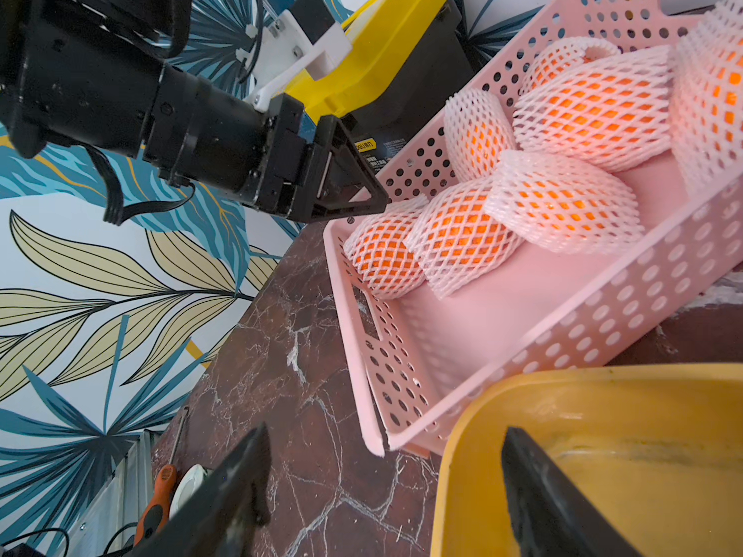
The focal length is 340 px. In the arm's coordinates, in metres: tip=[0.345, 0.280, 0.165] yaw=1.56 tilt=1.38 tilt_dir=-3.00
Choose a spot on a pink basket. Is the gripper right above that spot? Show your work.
Pink basket: at (556, 312)
Spot straight below the gripper: (559, 551)
Error right in the picture ≈ 0.051 m
Error up in the picture ≈ 0.067 m
Picture right, in the arm's axes = (cos(yaw), sin(yaw)) = (cos(1.56), sin(1.56)) = (0.011, 1.000)
Picture up, in the arm's axes = (-sin(yaw), cos(yaw)) = (-1.000, 0.011)
Move = error right · picture right + error up · picture up = 0.051 · (0.011, 1.000) + 0.067 · (-1.000, 0.011) = (-0.066, 0.052) m
New position = tip + move = (0.345, 0.280) + (-0.066, 0.052) = (0.279, 0.332) m
Length of the move = √((-0.066)² + 0.052²) = 0.084 m
Lined up (within 0.02 m)? 0.084 ≥ 0.02, so no
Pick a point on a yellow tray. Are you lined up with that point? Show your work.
Yellow tray: at (719, 460)
Spot straight below the gripper: (559, 551)
Error right in the picture ≈ 0.083 m
Error up in the picture ≈ 0.021 m
Picture right, in the arm's axes = (cos(yaw), sin(yaw)) = (cos(1.56), sin(1.56)) = (0.011, 1.000)
Picture up, in the arm's axes = (-sin(yaw), cos(yaw)) = (-1.000, 0.011)
Move = error right · picture right + error up · picture up = 0.083 · (0.011, 1.000) + 0.021 · (-1.000, 0.011) = (-0.020, 0.083) m
New position = tip + move = (0.345, 0.280) + (-0.020, 0.083) = (0.325, 0.363) m
Length of the move = √((-0.020)² + 0.083²) = 0.085 m
Lined up (within 0.02 m)? 0.085 ≥ 0.02, so no
